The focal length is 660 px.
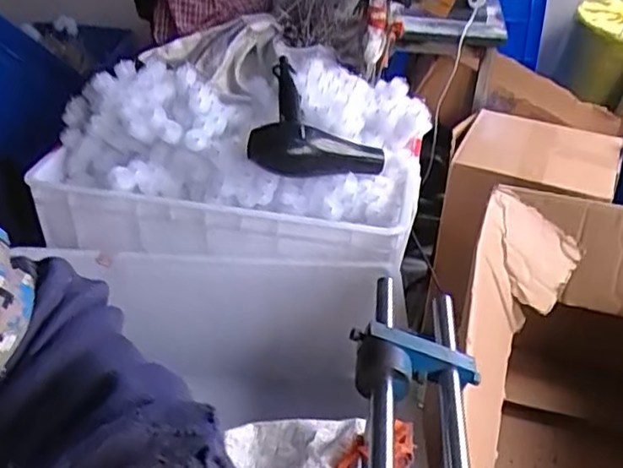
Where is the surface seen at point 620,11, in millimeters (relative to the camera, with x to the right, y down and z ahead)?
(998, -717, 2122)

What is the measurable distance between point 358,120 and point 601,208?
45.1 cm

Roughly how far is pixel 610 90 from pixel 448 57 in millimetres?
988

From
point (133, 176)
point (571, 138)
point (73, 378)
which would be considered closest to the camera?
point (73, 378)

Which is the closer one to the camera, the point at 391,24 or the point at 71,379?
the point at 71,379

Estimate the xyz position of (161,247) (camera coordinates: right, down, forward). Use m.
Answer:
(-0.235, 0.020, 1.031)

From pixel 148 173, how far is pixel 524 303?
624 millimetres

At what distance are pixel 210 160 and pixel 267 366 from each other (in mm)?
337

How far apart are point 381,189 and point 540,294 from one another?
31.6cm

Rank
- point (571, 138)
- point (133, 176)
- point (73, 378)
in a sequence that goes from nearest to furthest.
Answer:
point (73, 378)
point (133, 176)
point (571, 138)

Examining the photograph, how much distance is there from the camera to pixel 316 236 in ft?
3.217

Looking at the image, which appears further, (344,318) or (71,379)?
(344,318)

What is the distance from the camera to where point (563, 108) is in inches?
64.01

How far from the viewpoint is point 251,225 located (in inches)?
39.37

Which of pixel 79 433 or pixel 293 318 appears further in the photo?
pixel 293 318

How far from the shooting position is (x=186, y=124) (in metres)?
1.091

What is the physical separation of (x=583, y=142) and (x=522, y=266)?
590 mm

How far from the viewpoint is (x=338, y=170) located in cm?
106.8

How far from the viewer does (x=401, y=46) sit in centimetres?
149.5

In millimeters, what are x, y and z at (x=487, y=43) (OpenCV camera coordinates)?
(417, -451, 1558)

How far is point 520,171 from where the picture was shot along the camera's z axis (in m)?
1.286

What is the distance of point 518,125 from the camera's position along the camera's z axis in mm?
1513

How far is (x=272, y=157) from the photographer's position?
1.032 metres
